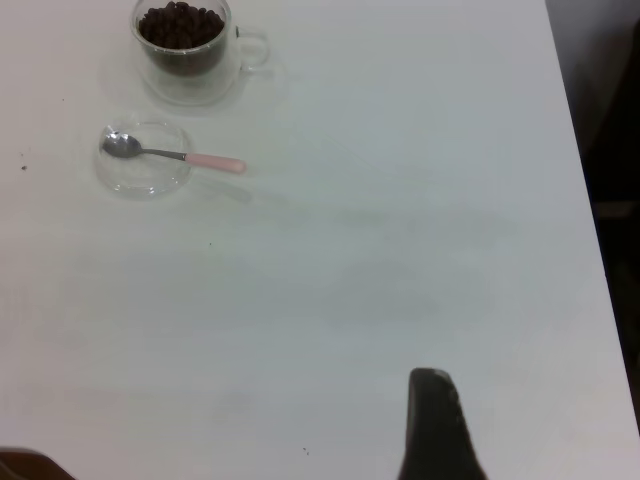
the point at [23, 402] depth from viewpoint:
0.451 metres
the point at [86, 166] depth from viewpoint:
0.552 metres
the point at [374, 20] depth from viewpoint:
0.663 metres
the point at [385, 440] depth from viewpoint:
0.450 metres
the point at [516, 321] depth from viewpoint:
0.501 metres
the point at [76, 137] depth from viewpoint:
0.567 metres
